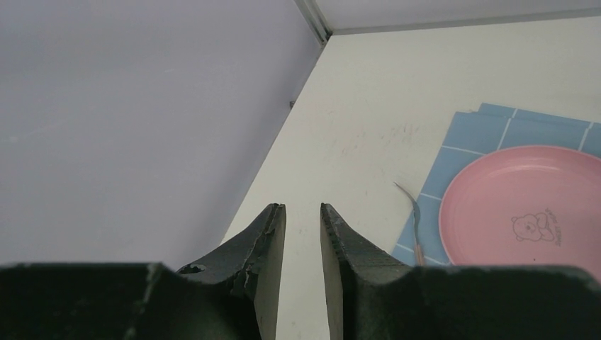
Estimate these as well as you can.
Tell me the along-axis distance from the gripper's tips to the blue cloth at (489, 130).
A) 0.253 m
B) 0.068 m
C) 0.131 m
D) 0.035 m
A) 0.253 m
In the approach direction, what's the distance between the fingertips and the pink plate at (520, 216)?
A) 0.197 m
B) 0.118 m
B) 0.118 m
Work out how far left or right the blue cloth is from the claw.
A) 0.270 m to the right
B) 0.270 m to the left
A) 0.270 m to the right
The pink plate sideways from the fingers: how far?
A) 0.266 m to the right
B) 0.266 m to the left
A) 0.266 m to the right
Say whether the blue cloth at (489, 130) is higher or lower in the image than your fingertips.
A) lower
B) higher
B) higher
